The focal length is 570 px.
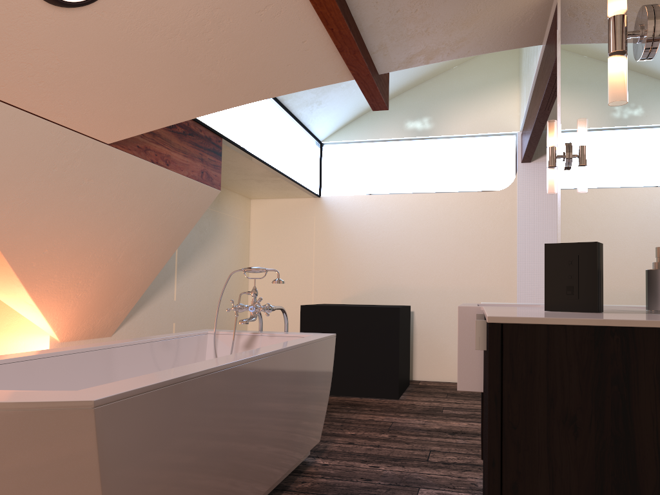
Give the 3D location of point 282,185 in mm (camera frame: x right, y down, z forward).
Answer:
(-456, -819, 5503)

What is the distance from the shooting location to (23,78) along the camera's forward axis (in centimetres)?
201

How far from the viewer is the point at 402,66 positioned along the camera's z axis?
3272 millimetres

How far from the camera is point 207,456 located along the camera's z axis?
1715 millimetres

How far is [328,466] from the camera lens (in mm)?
2930

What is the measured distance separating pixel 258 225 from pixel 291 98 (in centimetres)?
173

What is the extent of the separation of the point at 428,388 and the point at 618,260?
3.93 m

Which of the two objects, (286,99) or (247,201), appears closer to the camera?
(286,99)

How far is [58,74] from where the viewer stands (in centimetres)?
208

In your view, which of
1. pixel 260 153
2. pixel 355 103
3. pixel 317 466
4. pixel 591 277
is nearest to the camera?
pixel 591 277

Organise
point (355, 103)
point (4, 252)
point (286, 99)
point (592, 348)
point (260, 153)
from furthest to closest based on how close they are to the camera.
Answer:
point (355, 103) > point (286, 99) > point (260, 153) > point (4, 252) > point (592, 348)

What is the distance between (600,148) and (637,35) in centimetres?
54

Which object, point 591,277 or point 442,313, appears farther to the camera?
point 442,313

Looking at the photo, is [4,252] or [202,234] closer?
[4,252]

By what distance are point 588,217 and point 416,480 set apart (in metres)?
1.47

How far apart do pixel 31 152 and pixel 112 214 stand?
73cm

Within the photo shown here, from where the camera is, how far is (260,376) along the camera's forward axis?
210cm

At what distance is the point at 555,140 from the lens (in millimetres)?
2560

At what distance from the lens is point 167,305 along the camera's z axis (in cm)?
468

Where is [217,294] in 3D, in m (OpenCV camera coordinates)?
(-1.10, 0.23, 5.57)

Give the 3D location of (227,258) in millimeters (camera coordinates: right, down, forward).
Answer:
(-1040, -124, 5777)

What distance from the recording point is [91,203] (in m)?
2.83

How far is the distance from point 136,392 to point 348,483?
1.61 meters
